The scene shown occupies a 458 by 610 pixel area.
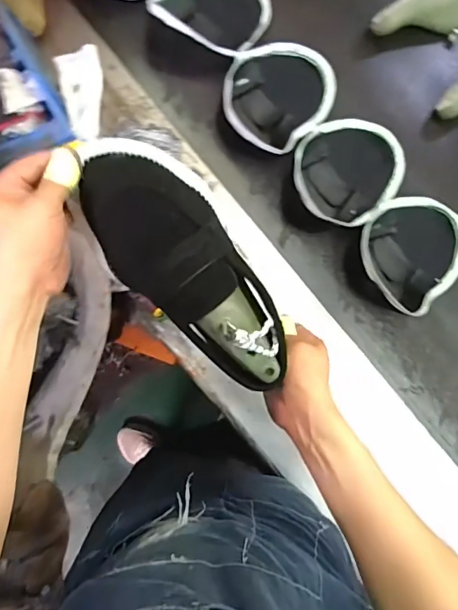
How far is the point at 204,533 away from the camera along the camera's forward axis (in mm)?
438

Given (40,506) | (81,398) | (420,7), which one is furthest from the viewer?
(420,7)

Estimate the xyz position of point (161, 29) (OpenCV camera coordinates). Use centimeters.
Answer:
(-11.9, -48.2, 74.6)

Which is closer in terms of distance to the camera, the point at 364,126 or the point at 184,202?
the point at 184,202

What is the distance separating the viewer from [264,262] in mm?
732

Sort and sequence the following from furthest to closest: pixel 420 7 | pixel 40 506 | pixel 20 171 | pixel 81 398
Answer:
pixel 420 7 → pixel 81 398 → pixel 40 506 → pixel 20 171

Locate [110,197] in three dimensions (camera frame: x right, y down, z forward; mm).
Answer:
(-98, -90, 362)

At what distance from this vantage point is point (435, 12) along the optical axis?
0.785 meters

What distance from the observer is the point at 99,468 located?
1.348m

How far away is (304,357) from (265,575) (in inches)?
7.23

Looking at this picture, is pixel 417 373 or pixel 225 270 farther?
pixel 417 373

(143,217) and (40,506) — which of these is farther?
(40,506)

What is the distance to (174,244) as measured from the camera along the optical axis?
36.7cm

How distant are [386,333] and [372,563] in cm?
46.3

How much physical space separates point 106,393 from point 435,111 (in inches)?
43.74

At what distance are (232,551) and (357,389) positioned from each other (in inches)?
15.59

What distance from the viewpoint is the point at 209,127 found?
78.7 cm

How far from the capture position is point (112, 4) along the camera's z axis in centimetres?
74.8

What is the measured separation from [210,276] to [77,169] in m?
0.141

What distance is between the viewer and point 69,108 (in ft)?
2.388

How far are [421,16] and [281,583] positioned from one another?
0.915 m

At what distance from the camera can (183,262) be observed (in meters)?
0.372

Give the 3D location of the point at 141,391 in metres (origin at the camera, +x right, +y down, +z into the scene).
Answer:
(-0.268, 0.262, 1.383)
